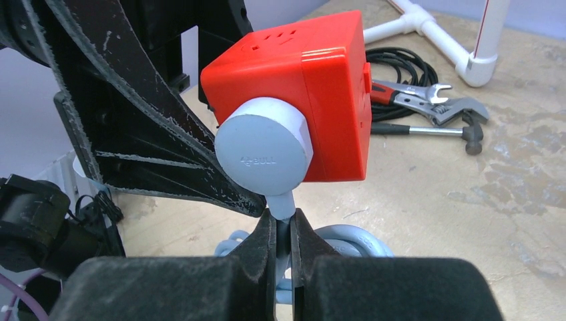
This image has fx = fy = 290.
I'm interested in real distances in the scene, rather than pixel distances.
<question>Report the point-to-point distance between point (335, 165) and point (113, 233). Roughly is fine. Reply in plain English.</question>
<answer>Around 437mm.</answer>
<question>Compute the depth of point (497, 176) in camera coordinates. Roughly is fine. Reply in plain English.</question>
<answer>Estimated at 335mm.</answer>
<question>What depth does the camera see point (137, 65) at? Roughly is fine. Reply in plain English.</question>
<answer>Somewhere near 104mm.</answer>
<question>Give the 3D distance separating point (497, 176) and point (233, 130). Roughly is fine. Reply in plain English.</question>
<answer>That's roughly 355mm.</answer>
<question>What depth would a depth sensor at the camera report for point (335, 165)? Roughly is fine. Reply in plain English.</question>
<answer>114mm or so.</answer>
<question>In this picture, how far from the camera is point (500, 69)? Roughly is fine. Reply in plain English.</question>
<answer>The camera is 435mm from point (500, 69).</answer>
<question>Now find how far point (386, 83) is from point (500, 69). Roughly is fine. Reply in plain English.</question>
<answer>Somewhere around 171mm.</answer>
